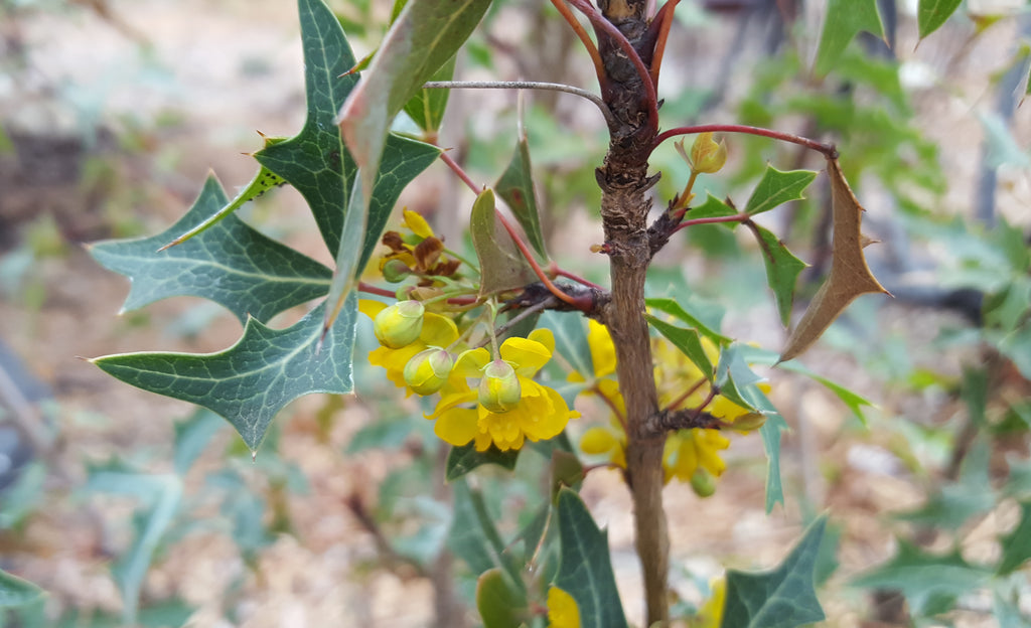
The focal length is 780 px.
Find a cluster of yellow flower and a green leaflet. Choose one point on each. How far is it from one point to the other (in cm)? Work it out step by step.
Cluster of yellow flower: at (458, 364), depth ~ 7.8 cm
Green leaflet: at (251, 370), depth ~ 7.9 cm
Difference across the image ~ 2.1 cm
Depth difference = 7.9 - 7.8 = 0.1 cm
Total distance = sqrt(difference across the image**2 + depth difference**2) = sqrt(2.1**2 + 0.1**2) = 2.1 cm
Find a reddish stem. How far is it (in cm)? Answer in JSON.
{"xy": [750, 131], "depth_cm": 6.8}
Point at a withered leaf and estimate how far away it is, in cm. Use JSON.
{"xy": [842, 268], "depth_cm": 7.2}
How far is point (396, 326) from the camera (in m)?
0.076
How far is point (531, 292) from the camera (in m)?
0.080
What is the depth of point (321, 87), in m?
0.077
